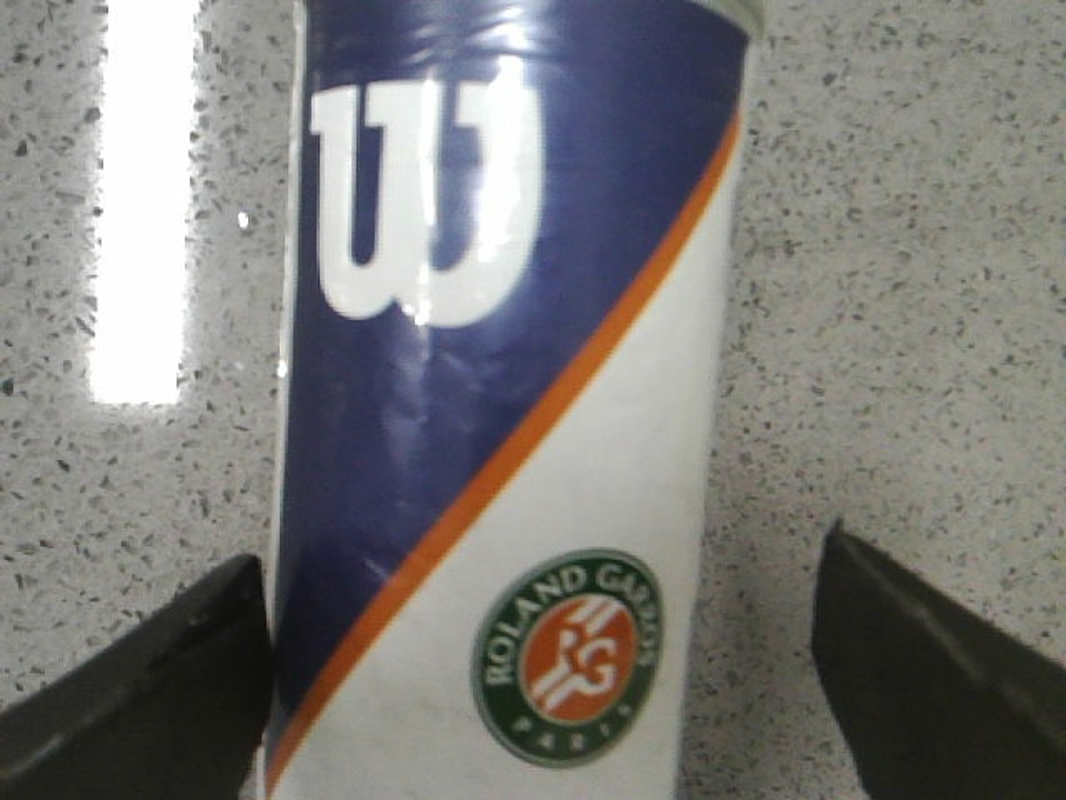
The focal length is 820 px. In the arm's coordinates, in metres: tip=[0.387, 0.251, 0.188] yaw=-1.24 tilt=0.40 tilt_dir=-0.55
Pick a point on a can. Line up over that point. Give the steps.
Can: pixel (517, 167)
Going straight down, the gripper lands at: (548, 606)
Offset right in the picture: about -0.006 m
Offset up in the picture: about 0.060 m
Picture right, in the arm's axes = (cos(yaw), sin(yaw)) = (cos(-1.24), sin(-1.24)) = (0.325, -0.946)
Picture up, in the arm's axes = (-sin(yaw), cos(yaw)) = (0.946, 0.325)
Move = offset right * picture right + offset up * picture up = -0.006 * (0.325, -0.946) + 0.060 * (0.946, 0.325) = (0.055, 0.025) m
New position = tip + move = (0.387, 0.251) + (0.055, 0.025) = (0.442, 0.276) m
Length of the move = sqrt(0.055^2 + 0.025^2) = 0.060 m
Already lined up (within 0.02 m)? 0.060 >= 0.02, so no
